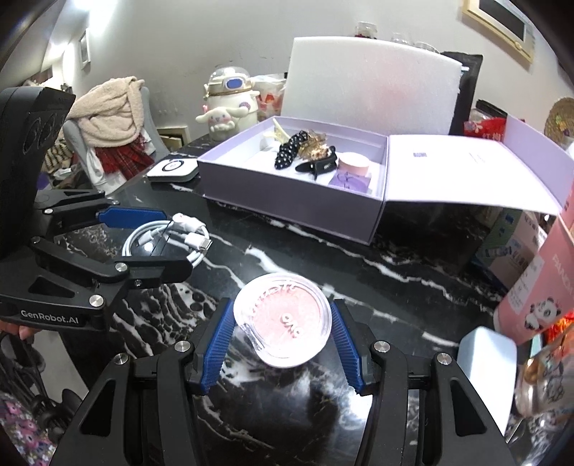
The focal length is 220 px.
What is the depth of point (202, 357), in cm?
7.1
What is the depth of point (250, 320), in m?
0.114
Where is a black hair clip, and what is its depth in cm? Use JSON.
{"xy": [318, 167], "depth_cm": 30.0}
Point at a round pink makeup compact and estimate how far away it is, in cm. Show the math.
Position in the image: (282, 311)
Opposite edges: (250, 340), (322, 292)
Size in the image = sqrt((322 - 250)^2 + (340 - 292)^2) = 87 px
Actual size ≈ 4.7 cm
Distance from the camera = focal length * actual size / size in the image = 220 * 4.7 / 87 = 11.9 cm
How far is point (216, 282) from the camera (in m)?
0.195
